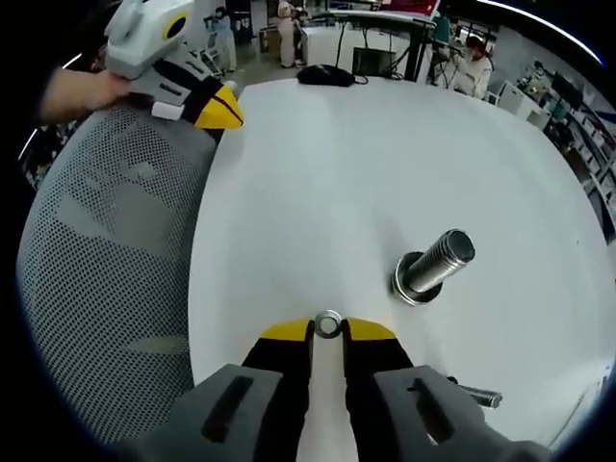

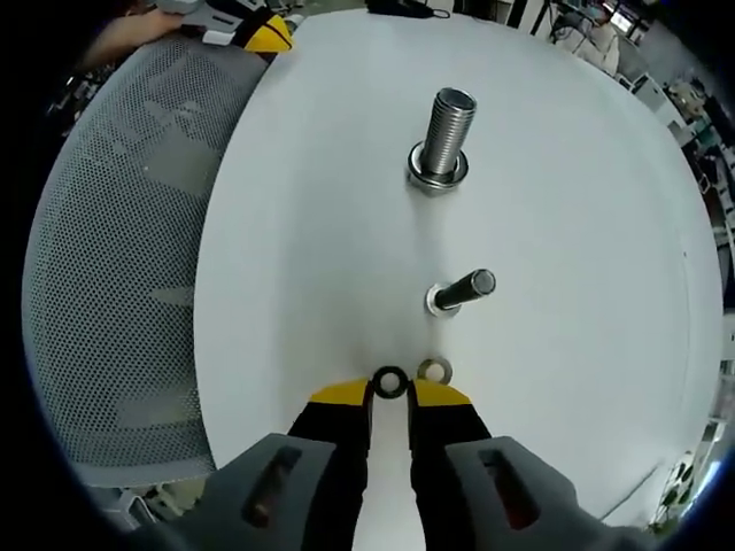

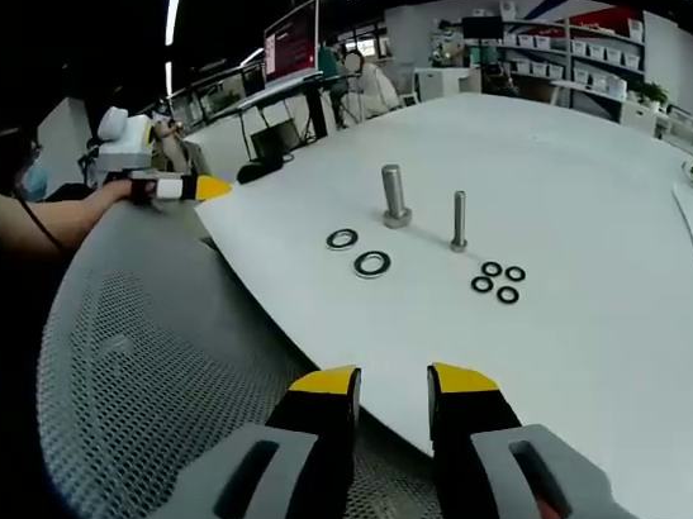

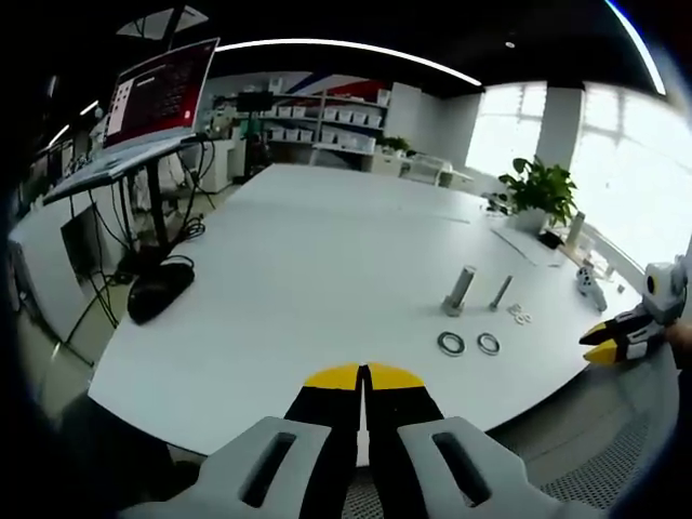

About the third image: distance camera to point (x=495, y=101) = 75 cm
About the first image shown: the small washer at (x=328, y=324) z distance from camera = 12 cm
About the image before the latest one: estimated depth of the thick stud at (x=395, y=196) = 27 cm
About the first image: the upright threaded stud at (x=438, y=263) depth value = 8 cm
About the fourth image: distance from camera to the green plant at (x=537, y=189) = 73 cm
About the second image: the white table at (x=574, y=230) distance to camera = 14 cm
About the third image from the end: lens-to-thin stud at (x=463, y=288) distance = 8 cm
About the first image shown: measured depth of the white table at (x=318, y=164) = 20 cm
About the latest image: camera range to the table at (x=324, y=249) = 38 cm
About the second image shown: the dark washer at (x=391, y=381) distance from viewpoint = 12 cm
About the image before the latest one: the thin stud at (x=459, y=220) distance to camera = 22 cm
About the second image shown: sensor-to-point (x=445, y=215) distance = 14 cm
